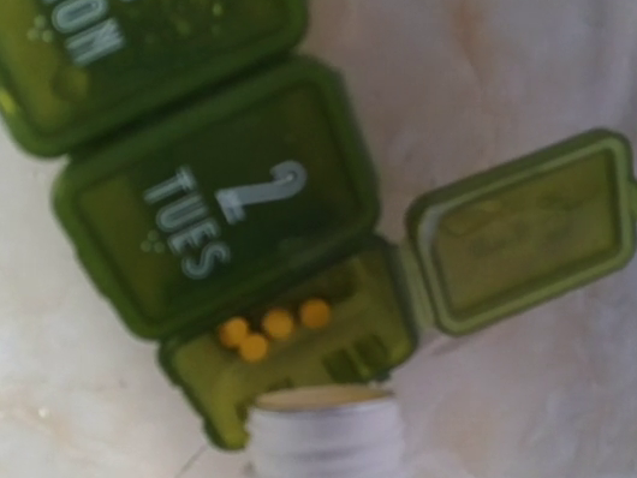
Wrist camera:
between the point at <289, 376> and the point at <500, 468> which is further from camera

the point at <500, 468>

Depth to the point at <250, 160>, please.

7.7 centimetres

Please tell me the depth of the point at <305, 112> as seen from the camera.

7.7 centimetres

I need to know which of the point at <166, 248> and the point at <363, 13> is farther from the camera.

the point at <363, 13>

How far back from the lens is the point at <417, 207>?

9.4 centimetres

